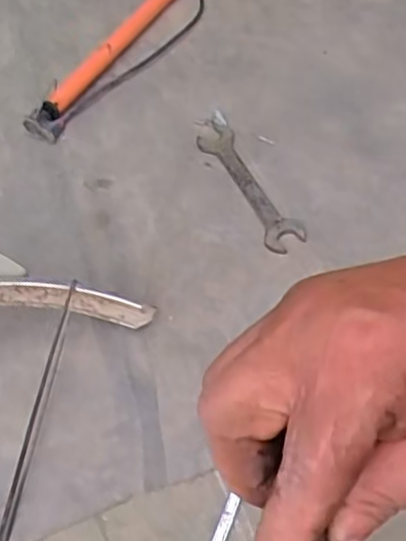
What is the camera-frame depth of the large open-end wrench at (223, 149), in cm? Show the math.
Edge pixels: (211, 115), (304, 241)
Physical size parallel to the image plane ≈ 24.8 cm
Apparent size = √((304 − 211)² + (241 − 115)²) = 157 px
Focal length ≈ 670 px
Depth = focal length × physical size ÷ apparent size = 670 × 24.8 ÷ 157 = 105.8 cm
